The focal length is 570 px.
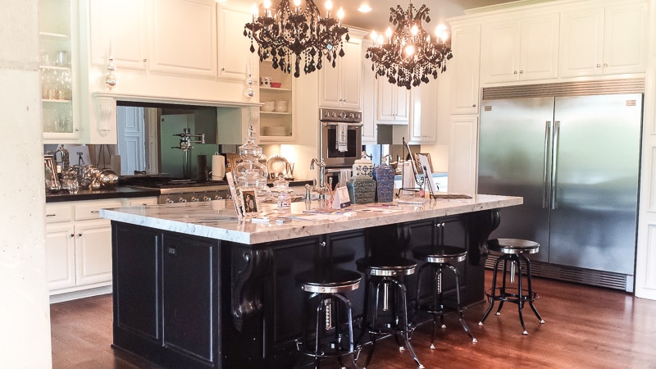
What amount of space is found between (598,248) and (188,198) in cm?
392

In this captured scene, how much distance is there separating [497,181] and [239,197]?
3.78 metres

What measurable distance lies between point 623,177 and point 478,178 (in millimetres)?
1498

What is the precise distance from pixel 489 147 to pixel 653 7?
1985 mm

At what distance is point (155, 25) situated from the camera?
5.24 m

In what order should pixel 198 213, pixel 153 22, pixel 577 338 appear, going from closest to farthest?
1. pixel 198 213
2. pixel 577 338
3. pixel 153 22

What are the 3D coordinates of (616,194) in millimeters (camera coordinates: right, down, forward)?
(2704, 96, 5363)

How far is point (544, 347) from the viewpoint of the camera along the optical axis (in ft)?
12.5

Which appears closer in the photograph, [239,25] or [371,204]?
[371,204]

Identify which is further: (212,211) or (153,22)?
(153,22)

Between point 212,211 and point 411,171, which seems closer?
point 212,211

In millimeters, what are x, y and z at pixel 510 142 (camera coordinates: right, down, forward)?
(1929, -446, 6043)

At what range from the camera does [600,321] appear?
14.5ft

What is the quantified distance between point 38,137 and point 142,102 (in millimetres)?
3930

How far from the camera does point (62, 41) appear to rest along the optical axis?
4.95 m

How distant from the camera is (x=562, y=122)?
18.6 ft

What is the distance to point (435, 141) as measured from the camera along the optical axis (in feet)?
26.8

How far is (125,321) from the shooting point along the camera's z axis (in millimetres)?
3625

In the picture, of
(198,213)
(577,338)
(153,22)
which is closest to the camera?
(198,213)

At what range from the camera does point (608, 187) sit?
5.40 m

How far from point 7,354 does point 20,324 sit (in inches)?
3.6

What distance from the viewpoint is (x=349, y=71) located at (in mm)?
7000

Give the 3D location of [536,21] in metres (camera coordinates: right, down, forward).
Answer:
(2.16, -1.68, 5.91)
